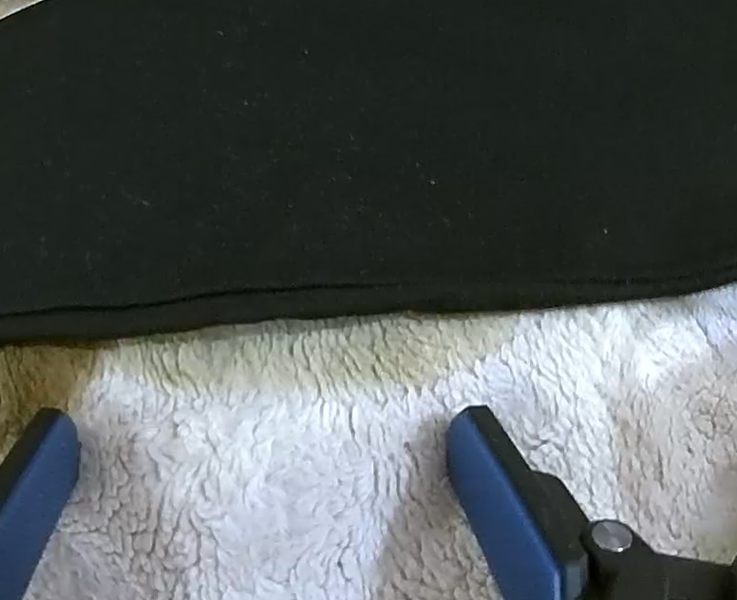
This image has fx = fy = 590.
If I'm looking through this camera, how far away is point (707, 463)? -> 12.2 cm
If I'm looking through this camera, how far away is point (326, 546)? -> 10.4 cm
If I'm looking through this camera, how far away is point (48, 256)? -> 12.5 cm
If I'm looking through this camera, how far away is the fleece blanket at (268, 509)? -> 10.6 cm
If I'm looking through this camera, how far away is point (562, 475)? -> 11.6 cm
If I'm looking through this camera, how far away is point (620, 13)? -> 21.3 cm
